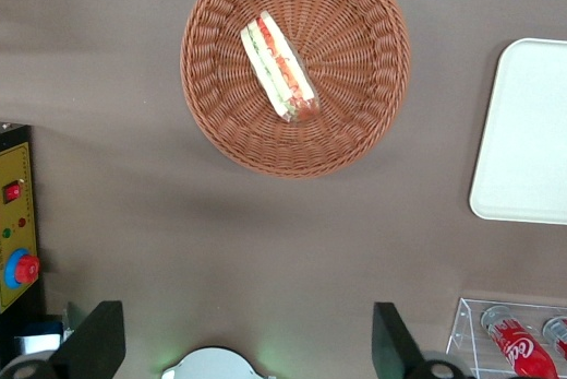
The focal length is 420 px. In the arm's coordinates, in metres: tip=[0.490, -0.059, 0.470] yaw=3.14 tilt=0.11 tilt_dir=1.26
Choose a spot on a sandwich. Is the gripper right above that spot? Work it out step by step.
Sandwich: pixel (278, 68)
Where the gripper would land: (283, 123)
Gap right in the picture ≈ -0.001 m
Gap up in the picture ≈ 0.079 m
Picture right, in the arm's axes = (cos(yaw), sin(yaw)) = (cos(3.14), sin(3.14)) = (-1.000, 0.002)
Picture up, in the arm's axes = (-sin(yaw), cos(yaw)) = (-0.002, -1.000)
Move = gap right × picture right + gap up × picture up = -0.001 × (-1.000, 0.002) + 0.079 × (-0.002, -1.000) = (0.001, -0.079) m
Target = tip + move = (0.490, -0.059) + (0.001, -0.079) = (0.491, -0.138) m
Distance to move = √(0.001² + (-0.079)²) = 0.079 m
Lined up (within 0.02 m)? 0.079 ≥ 0.02, so no
